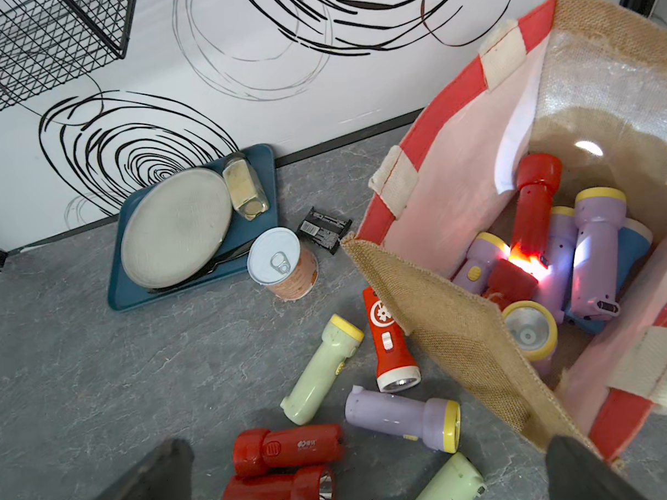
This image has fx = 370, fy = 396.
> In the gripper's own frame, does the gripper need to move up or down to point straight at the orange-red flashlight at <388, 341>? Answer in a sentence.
In the gripper's frame, pointing straight at the orange-red flashlight at <388, 341> requires the gripper to move down.
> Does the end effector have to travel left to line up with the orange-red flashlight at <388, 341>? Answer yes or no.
no
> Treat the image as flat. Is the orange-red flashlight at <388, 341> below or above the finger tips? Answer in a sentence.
The orange-red flashlight at <388, 341> appears above the finger tips in the image.
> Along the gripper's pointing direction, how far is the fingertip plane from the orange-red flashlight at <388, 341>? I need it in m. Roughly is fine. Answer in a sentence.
Along the gripper's pointing direction, the orange-red flashlight at <388, 341> lies ahead of the fingertips by 0.26 m.
